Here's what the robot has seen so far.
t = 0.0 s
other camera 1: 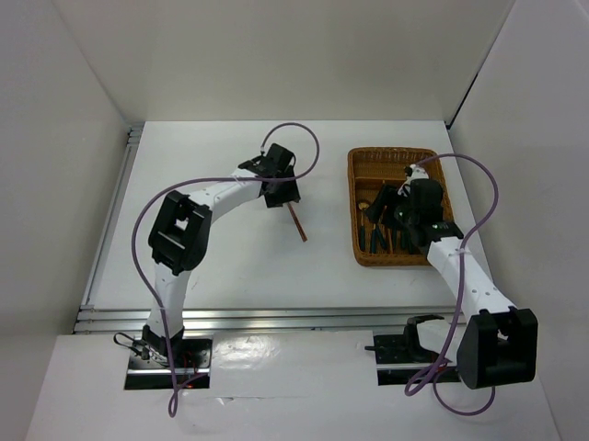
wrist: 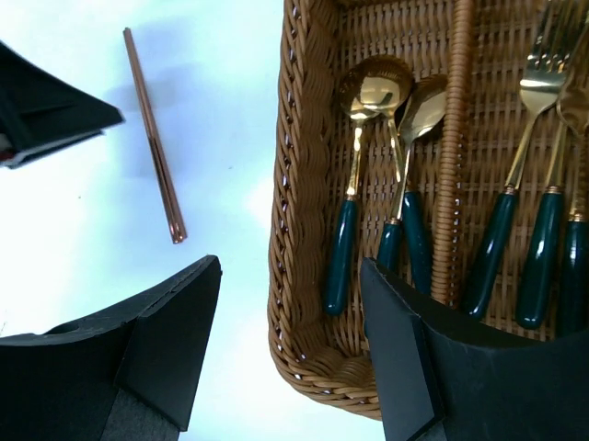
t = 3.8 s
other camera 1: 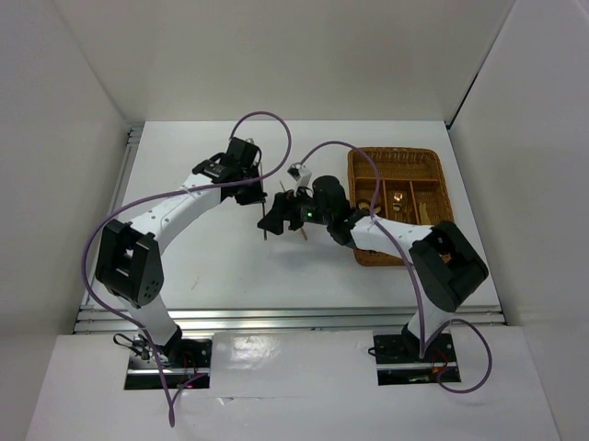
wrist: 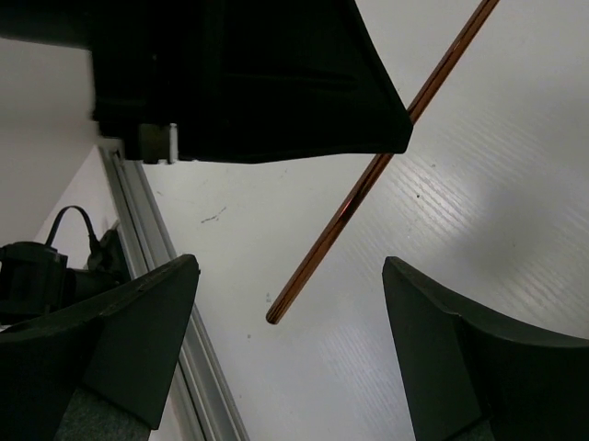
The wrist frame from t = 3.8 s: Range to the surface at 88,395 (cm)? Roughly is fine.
Approx. 8 centimeters
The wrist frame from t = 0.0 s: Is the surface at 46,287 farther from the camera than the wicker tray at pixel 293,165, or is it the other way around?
The surface at 46,287
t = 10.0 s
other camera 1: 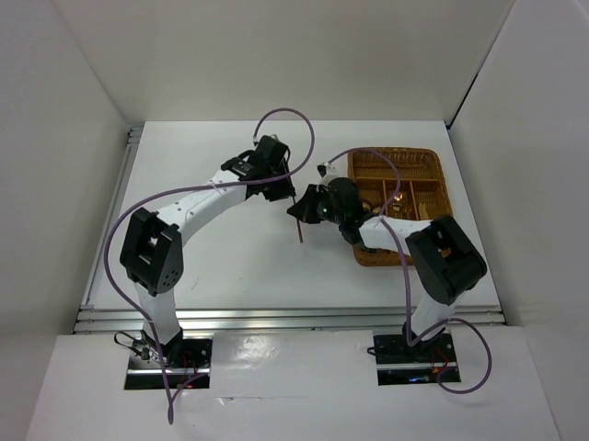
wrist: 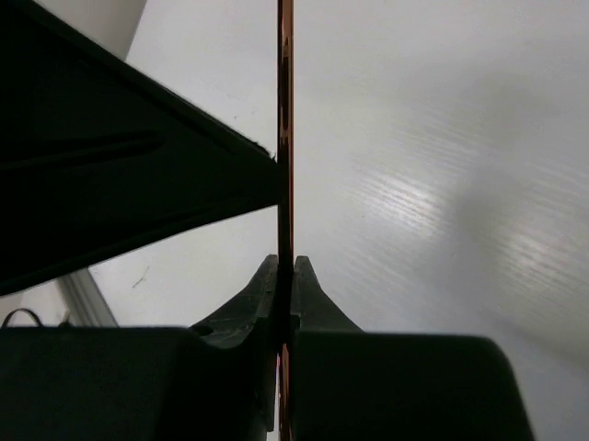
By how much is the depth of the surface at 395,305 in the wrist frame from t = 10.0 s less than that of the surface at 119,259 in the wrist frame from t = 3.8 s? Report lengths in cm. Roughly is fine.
26 centimeters
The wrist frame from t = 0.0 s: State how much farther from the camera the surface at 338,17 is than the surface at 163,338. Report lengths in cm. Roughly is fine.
Approx. 17 centimeters
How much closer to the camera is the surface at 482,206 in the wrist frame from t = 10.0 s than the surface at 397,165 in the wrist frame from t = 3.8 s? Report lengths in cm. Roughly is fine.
9 centimeters
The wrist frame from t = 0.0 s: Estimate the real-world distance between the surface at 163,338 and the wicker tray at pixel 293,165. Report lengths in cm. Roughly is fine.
Approx. 15 centimeters
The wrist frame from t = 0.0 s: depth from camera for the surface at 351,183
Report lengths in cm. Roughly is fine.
Approx. 25 centimeters
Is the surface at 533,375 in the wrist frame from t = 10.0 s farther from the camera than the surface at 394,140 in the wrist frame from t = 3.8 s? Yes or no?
Yes
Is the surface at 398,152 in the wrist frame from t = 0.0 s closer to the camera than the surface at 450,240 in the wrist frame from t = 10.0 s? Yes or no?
No
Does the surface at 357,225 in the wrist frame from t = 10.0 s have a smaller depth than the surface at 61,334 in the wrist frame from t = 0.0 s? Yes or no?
No
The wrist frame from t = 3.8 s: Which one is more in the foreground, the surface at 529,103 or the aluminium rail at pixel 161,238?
The surface at 529,103
